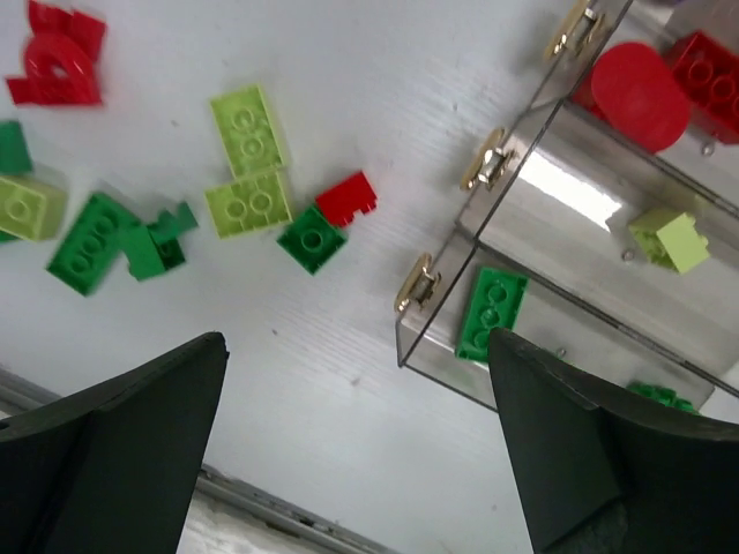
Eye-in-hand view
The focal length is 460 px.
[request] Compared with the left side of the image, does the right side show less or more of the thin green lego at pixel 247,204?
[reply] less
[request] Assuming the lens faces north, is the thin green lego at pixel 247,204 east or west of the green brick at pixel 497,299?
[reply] west
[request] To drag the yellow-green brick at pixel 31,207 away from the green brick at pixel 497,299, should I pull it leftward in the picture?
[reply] yes
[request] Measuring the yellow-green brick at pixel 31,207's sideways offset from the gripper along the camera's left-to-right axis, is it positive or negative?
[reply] negative
